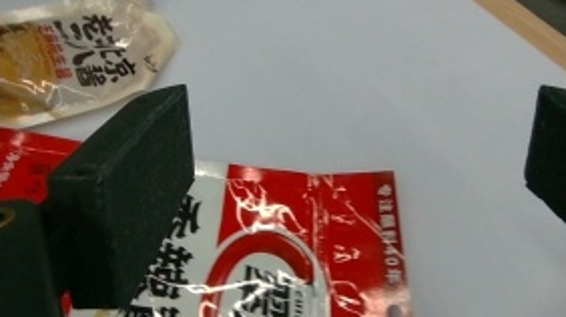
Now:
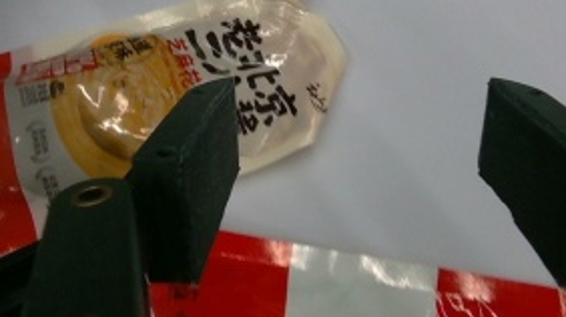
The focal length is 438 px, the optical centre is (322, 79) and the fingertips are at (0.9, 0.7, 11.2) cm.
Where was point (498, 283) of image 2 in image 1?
[268, 171]
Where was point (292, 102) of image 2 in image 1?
[133, 67]
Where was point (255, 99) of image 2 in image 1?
[105, 65]
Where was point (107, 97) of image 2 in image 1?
out of view
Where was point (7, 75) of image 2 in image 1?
out of view
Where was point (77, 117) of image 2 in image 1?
out of view
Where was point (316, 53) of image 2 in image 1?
[153, 37]
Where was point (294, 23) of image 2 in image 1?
[138, 18]
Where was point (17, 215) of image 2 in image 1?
out of view
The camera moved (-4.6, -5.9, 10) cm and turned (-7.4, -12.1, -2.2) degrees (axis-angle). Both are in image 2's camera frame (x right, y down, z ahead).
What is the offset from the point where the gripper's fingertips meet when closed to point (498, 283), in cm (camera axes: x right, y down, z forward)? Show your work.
Match in image 1: (268, 171)
Lens distortion: small
Without the rotation = (268, 171) rotated by (7.4, 12.1, 2.2) degrees = (359, 112)
Parallax in y = 112 − 283 = -171 px
Pixels from centre = 112 − 79 = 33 px
Depth = (focal length × move down − pixels from centre × move ahead) ÷ parallax = (438 × (-5.9) − 33 × 10) ÷ (-171) = (-2584.2 − 330) ÷ (-171) = -2914.2 ÷ (-171) = 17.0 cm
Right of the camera = (x − centre x) × depth ÷ focal length = (498 − 322) × 17.0 ÷ 438 = 6.8 cm
Down from the camera = (y − centre y) × depth ÷ focal length = (283 − 79) × 17.0 ÷ 438 = 7.9 cm
Offset = (right, down, depth) − fingertips = (6.8, 7.9, 17.0) − (0.9, 0.7, 11.2) = (5.9, 7.2, 5.8) cm
Between the fingers? no
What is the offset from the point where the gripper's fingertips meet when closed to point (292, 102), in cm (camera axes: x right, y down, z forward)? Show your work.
Match in image 1: (133, 67)
Lens distortion: small
Without the rotation = (133, 67) rotated by (7.4, 12.1, 2.2) degrees = (235, 7)
Parallax in y = 7 − 102 = -95 px
Pixels from centre = 7 − 79 = -72 px
Depth = (focal length × move down − pixels from centre × move ahead) ÷ parallax = (438 × (-5.9) − (-72) × 10) ÷ (-95) = (-2584.2 − (-720)) ÷ (-95) = -1864.2 ÷ (-95) = 19.6 cm
Right of the camera = (x − centre x) × depth ÷ focal length = (292 − 322) × 19.6 ÷ 438 = -1.3 cm
Down from the camera = (y − centre y) × depth ÷ focal length = (102 − 79) × 19.6 ÷ 438 = 1.0 cm
Offset = (right, down, depth) − fingertips = (-1.3, 1.0, 19.6) − (0.9, 0.7, 11.2) = (-2.2, 0.3, 8.4) cm
Between the fingers? no
